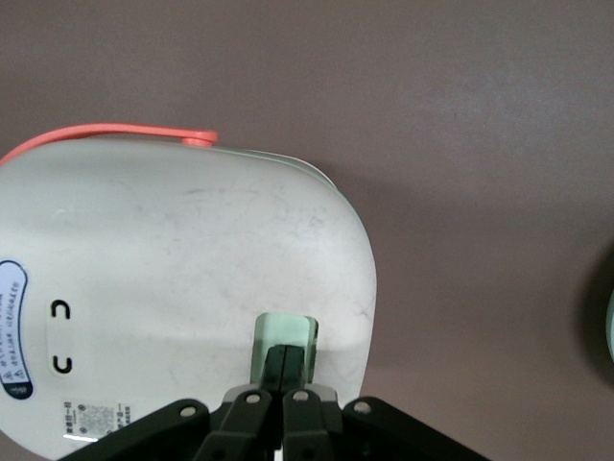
the pale green button located at 284,336–pixel 290,136 distance: 0.20 m
estimated 3D distance, pixel 242,346 to pixel 425,14: 0.28 m
the pale green button located at 284,336 depth: 0.15 m
